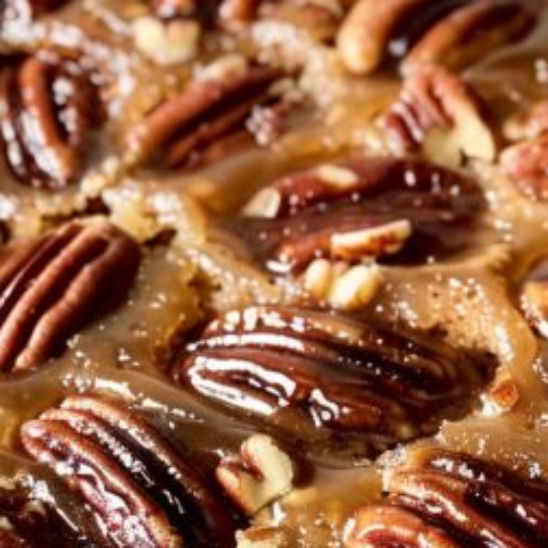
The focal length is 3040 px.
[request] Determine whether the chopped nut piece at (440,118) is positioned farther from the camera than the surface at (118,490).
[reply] yep
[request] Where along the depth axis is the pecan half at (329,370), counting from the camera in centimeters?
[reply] ~34.1 cm
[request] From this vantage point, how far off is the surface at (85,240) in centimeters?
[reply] ~35.6 cm
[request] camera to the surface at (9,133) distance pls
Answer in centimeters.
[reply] ~37.4 cm
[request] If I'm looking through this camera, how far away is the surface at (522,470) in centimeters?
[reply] ~33.2 cm
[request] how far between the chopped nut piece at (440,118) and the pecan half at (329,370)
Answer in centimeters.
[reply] ~4.8 cm
